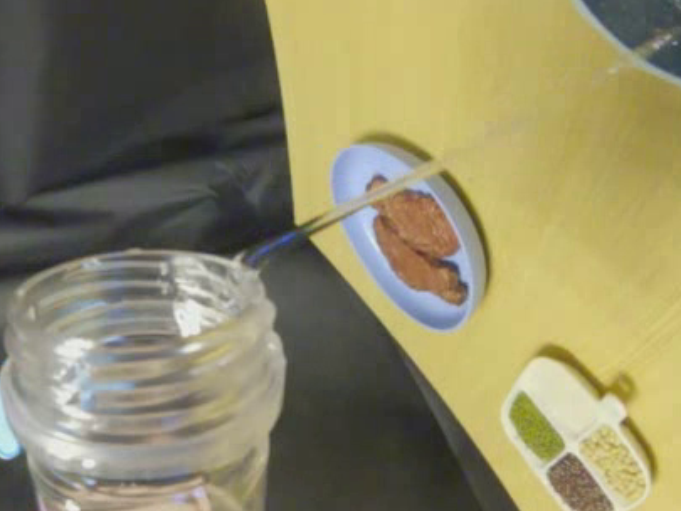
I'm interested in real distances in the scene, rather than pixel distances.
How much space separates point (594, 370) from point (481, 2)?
0.976ft

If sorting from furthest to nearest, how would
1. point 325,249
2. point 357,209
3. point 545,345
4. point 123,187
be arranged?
point 123,187 > point 325,249 > point 357,209 > point 545,345

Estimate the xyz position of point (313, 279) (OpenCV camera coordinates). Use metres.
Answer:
(-0.041, 0.043, 0.858)

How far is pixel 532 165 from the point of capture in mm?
361

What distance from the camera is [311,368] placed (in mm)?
778

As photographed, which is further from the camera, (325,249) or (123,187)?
(123,187)

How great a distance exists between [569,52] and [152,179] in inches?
30.70

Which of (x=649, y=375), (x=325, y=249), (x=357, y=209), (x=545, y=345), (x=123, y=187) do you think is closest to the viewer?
(x=649, y=375)

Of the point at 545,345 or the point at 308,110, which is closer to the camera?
the point at 545,345

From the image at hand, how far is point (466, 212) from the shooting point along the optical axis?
435mm

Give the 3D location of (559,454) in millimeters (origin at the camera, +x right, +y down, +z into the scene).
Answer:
(203, 181, 431)

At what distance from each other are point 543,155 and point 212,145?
2.336 feet

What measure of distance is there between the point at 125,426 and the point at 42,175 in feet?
3.000

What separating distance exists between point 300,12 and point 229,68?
0.403 metres

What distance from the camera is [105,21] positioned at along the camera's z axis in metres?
0.685

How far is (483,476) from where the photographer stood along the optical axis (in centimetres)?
70.3

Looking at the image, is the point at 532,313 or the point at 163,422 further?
the point at 532,313

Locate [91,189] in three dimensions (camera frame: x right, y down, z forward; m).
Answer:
(-0.419, -0.147, 0.889)

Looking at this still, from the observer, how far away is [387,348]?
807 millimetres

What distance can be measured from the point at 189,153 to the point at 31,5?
1.364 ft

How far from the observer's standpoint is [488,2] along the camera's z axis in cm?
31.7

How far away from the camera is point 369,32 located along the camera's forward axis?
0.434 meters

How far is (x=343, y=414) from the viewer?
0.747 meters
